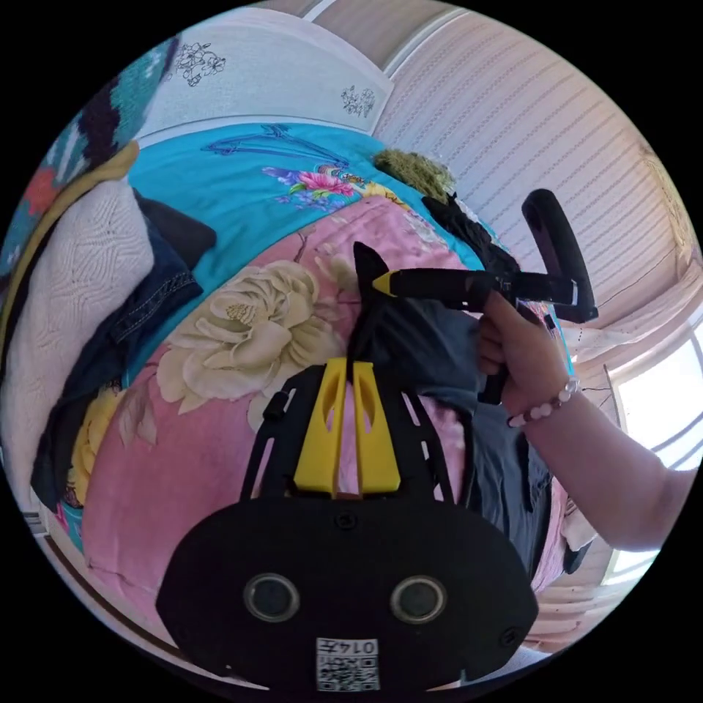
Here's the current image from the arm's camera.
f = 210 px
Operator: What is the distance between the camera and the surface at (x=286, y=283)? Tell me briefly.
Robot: Close to 240 mm.
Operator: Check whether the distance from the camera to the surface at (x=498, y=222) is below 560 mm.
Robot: No
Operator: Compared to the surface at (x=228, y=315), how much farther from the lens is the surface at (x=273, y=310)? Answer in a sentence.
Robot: The gap is 30 mm.
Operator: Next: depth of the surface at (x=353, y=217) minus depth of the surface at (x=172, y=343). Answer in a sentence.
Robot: The surface at (x=353, y=217) sits 226 mm further back.
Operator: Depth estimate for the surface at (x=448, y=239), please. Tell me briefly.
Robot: Maybe 560 mm.
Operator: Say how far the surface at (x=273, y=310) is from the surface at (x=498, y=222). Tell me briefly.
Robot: Around 2041 mm.
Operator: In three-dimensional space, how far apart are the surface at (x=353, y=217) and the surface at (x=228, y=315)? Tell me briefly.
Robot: About 342 mm, straight-line.
